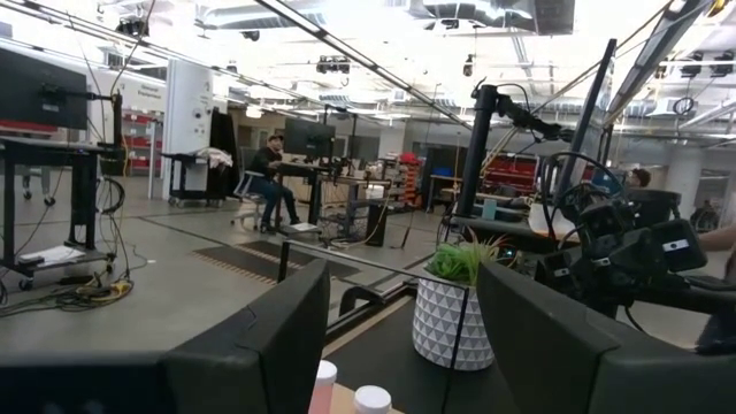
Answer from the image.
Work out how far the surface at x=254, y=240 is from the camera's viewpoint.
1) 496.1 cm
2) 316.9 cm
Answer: 2)
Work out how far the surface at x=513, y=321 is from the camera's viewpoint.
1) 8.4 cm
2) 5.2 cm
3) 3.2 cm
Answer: 1)
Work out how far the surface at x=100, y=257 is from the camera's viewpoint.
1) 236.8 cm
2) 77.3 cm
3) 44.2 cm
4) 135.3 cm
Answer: 1)
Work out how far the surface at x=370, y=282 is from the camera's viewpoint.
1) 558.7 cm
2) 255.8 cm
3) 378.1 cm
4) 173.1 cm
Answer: 2)
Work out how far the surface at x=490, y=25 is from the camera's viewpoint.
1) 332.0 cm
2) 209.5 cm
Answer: 1)
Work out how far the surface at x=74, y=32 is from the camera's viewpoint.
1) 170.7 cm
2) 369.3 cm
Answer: 2)
